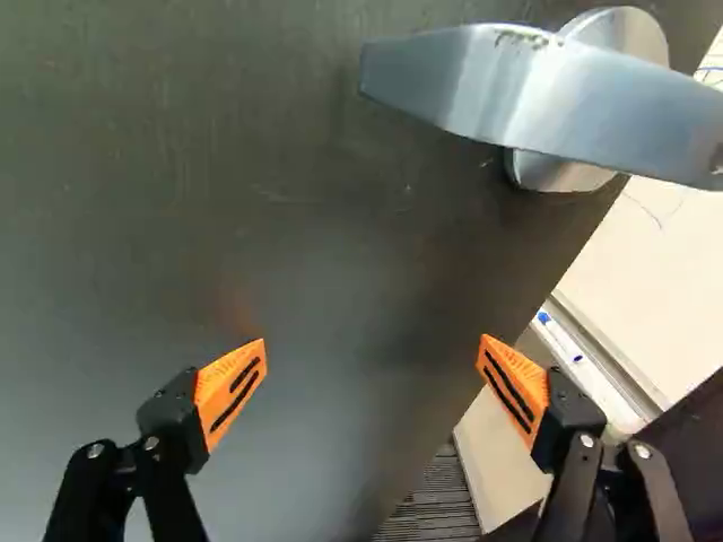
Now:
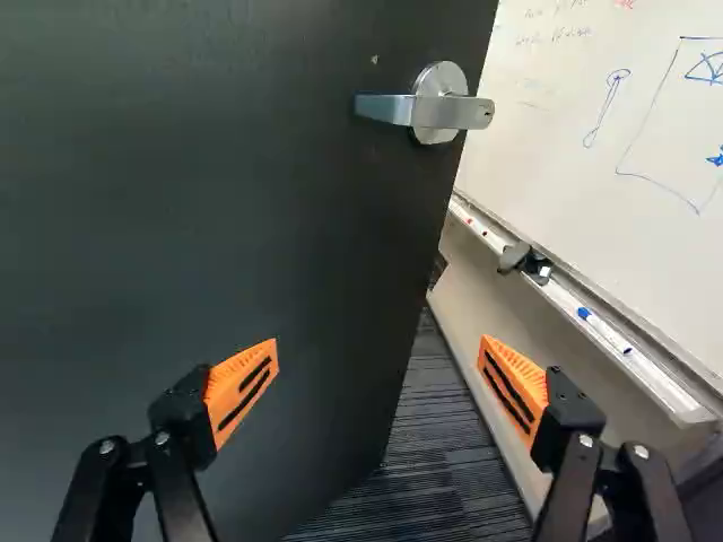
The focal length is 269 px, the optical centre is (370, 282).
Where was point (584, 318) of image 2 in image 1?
[543, 324]
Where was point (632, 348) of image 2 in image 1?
[582, 356]
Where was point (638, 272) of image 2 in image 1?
[599, 283]
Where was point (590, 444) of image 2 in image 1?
on the gripper
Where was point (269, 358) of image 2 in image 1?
moved
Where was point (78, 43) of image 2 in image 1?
out of view
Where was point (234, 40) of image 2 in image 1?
out of view
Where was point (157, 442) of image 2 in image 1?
on the gripper
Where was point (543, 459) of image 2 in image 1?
on the gripper
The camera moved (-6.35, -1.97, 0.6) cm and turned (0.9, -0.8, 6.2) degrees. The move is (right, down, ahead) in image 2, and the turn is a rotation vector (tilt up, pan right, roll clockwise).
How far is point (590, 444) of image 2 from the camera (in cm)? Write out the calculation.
In image 1: it moves with the camera, so can't triangulate
Depth ≈ 10.1 cm
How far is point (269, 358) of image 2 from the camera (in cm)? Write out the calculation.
In image 1: it moved, so can't triangulate
Depth ≈ 17.9 cm
